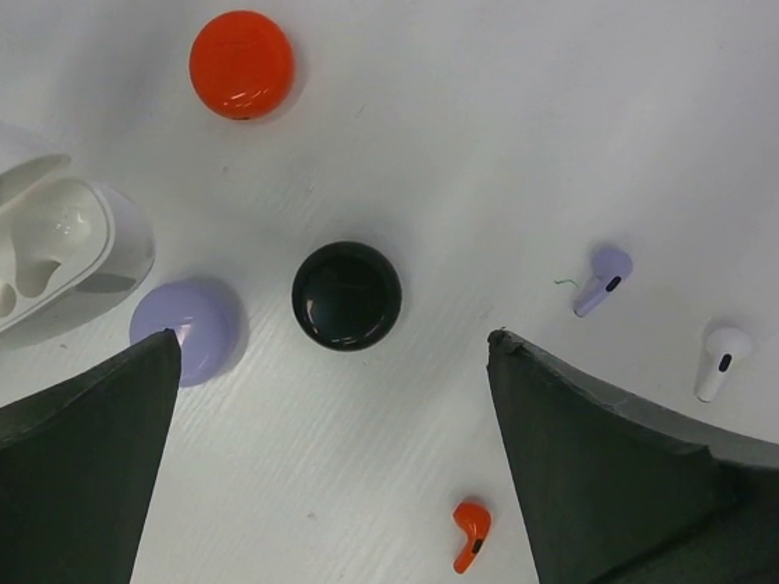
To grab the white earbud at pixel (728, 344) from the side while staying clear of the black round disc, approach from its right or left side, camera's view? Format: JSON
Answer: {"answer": "right"}
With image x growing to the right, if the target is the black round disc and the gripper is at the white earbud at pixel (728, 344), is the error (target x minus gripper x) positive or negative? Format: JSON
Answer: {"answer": "negative"}
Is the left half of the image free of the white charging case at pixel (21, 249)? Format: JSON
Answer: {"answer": "no"}
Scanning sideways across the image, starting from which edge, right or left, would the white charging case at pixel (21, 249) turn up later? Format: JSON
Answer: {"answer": "right"}
